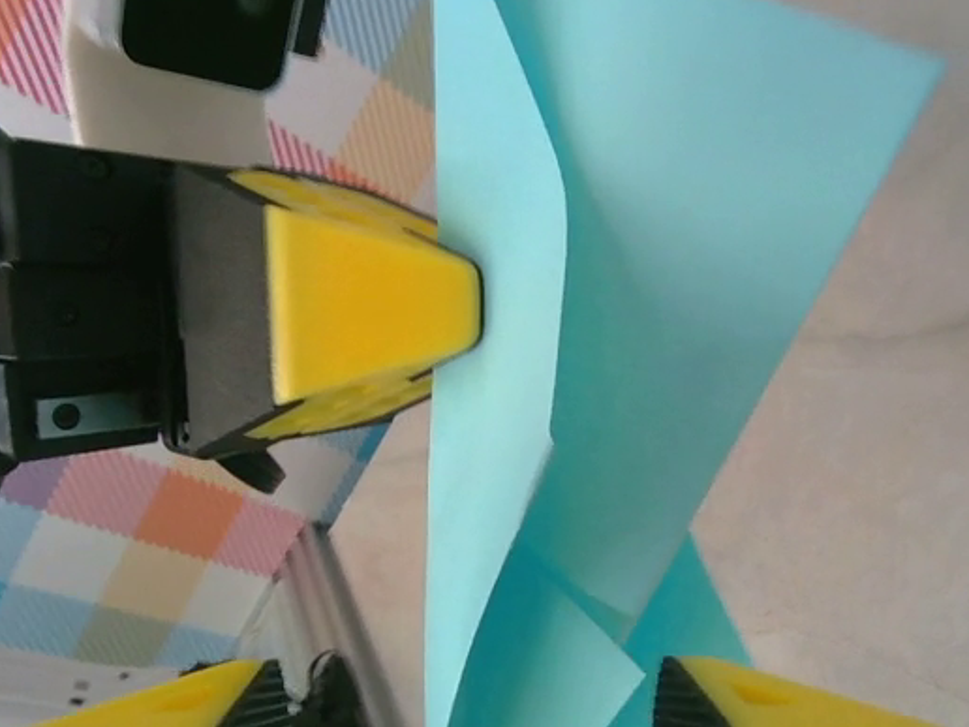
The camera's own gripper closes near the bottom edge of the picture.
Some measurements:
> Quick check: fingertips to the paper near column 716, row 132, along the approach axis, how far?
It's 51 mm.
> Give the two-axis move, ignoring depth, that centers the gripper on the paper near column 716, row 132.
Needs 37 mm right and 62 mm up to point at the paper near column 716, row 132.
